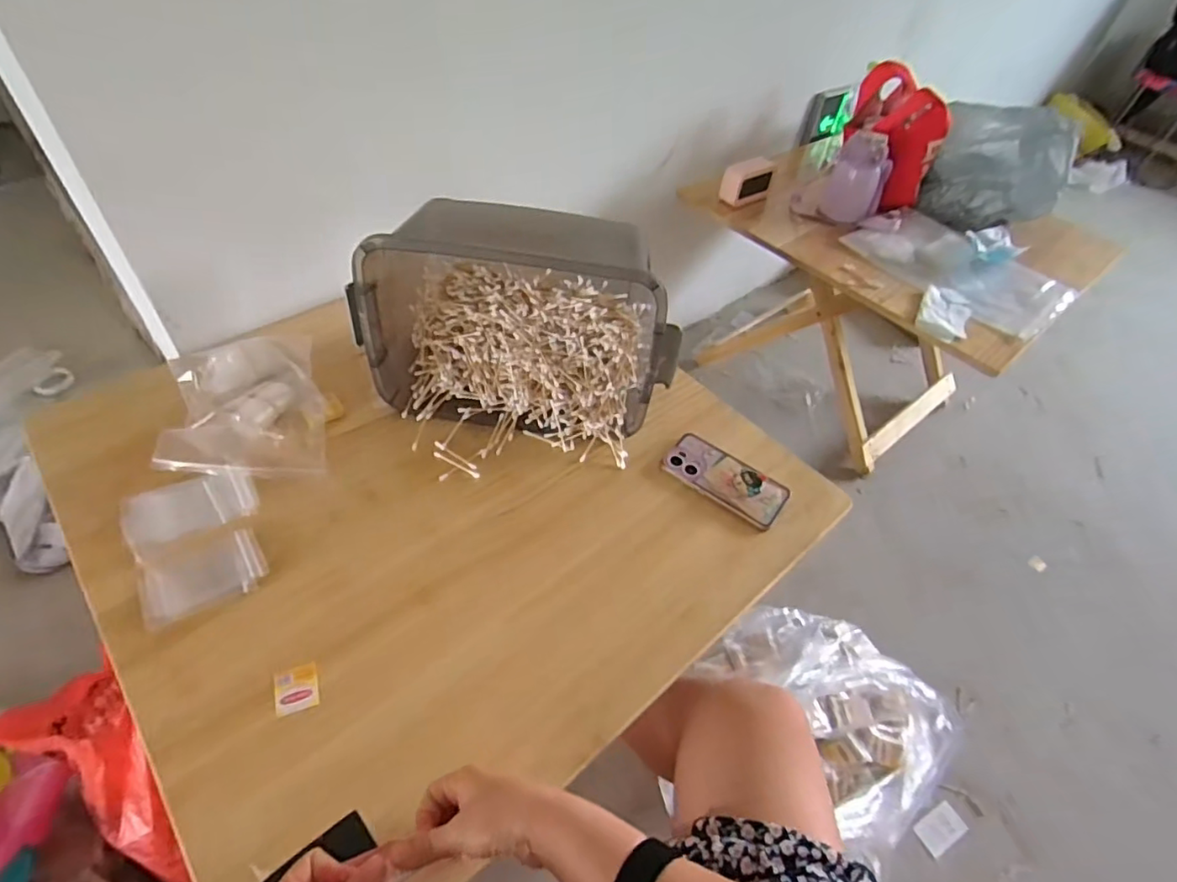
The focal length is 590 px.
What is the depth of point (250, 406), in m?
0.754
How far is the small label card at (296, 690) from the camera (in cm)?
57.7
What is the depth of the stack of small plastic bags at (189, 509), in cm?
68.7
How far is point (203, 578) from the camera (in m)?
0.639
